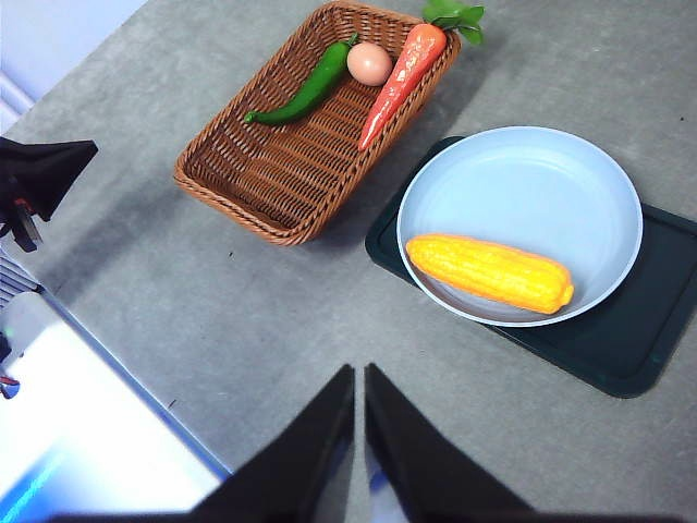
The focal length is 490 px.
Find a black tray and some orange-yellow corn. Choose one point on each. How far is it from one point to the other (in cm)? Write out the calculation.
Black tray: at (644, 339), depth ~ 37.5 cm
Orange-yellow corn: at (490, 274), depth ~ 38.4 cm
Gap across the image ~ 12.4 cm
Depth gap = 38.4 - 37.5 = 0.9 cm
Distance = sqrt(gap across the image**2 + depth gap**2) = sqrt(12.4**2 + 0.9**2) = 12.4 cm
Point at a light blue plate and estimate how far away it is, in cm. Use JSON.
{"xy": [545, 185], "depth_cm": 45.5}
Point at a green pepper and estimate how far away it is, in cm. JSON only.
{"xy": [305, 93], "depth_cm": 55.6}
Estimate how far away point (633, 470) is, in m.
0.341
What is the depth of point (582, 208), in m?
0.435
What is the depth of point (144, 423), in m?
0.451
